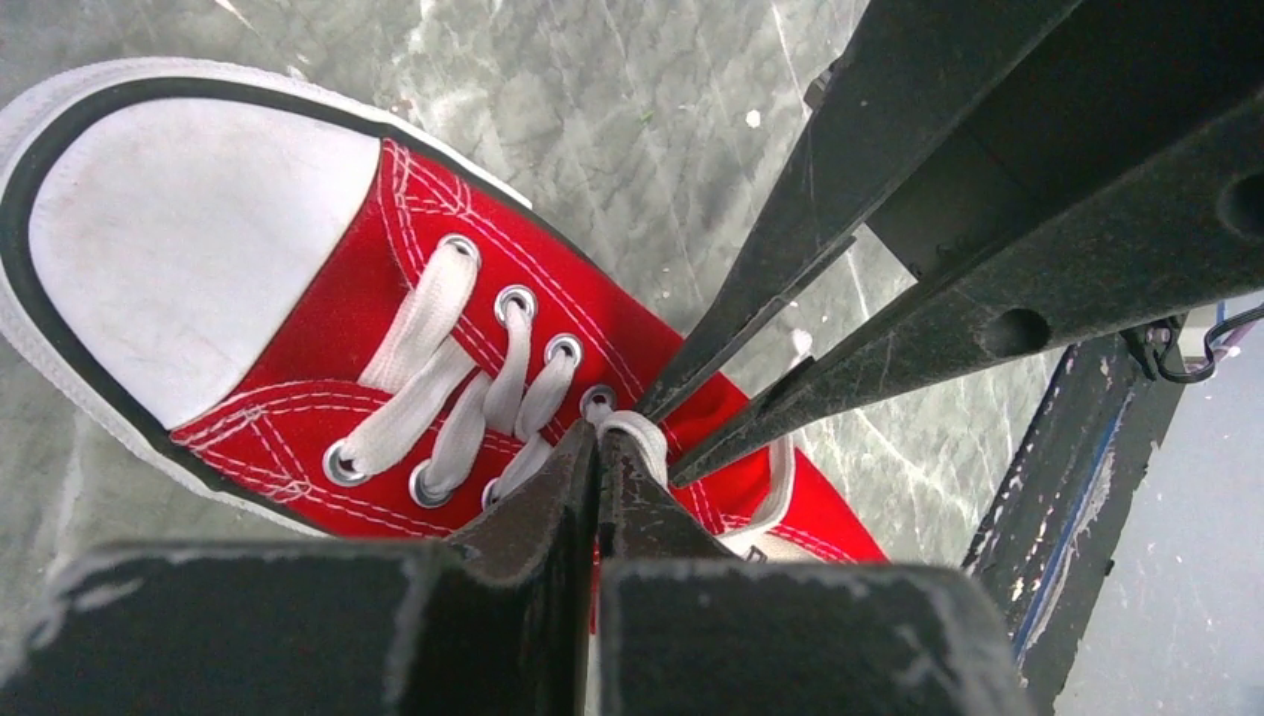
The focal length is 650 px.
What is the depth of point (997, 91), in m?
0.091
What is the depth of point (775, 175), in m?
0.236
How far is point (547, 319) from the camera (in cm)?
14.4
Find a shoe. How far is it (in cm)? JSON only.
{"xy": [295, 299], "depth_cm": 11.5}
